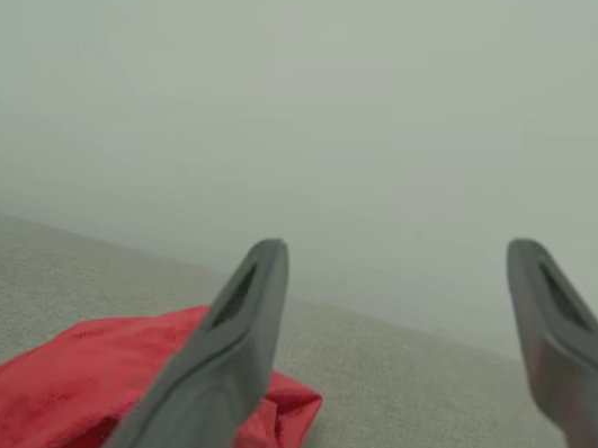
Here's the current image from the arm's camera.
In terms of distance from the camera, does the point at (x=144, y=7) exceed the point at (x=448, y=364)?
(1) Yes
(2) No
1
From where the camera is, is the point at (x=196, y=12) the more distant one compared to the point at (x=310, y=437)?
(1) Yes
(2) No
1
Could you tell me how far apart the point at (x=144, y=7) and the point at (x=293, y=205) really are?
(1) 10.9 inches
(2) 1.9 inches
(3) 6.0 inches
(4) 3.4 inches
1
For the log: distance between the point at (x=310, y=437) and the point at (x=391, y=179)?
(1) 14.1 inches
(2) 7.6 inches
1
Depth to the point at (x=8, y=19), please.
(1) 27.6 inches
(2) 16.5 inches
1
How long would a straight line from the point at (x=448, y=364) to the point at (x=196, y=12) be?
(1) 5.2 inches
(2) 34.2 inches
(3) 18.2 inches
(4) 9.7 inches
3
Is the point at (x=293, y=205) nearer than 10 inches to the camera or not?
(1) Yes
(2) No
2
Guess how far the point at (x=391, y=179) is from the lens.
(1) 24.3 inches
(2) 34.2 inches
1
